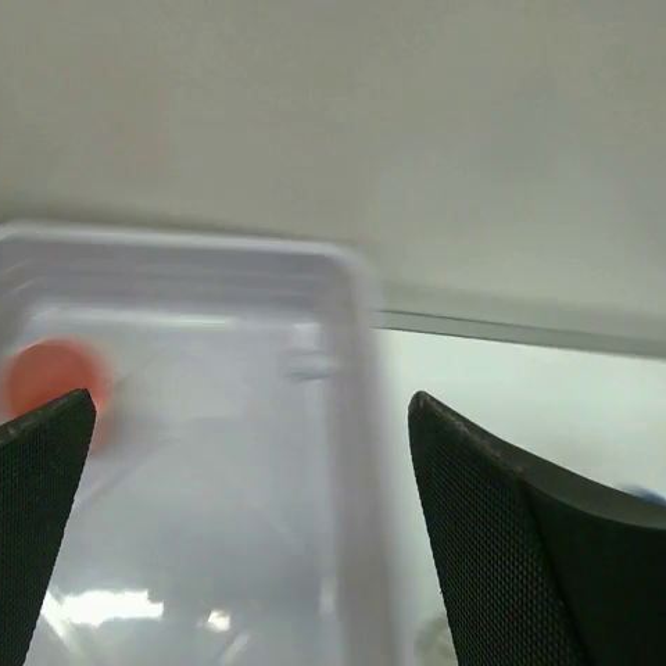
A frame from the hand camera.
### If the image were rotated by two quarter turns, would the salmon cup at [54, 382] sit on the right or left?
right

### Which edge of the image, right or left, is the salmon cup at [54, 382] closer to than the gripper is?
left

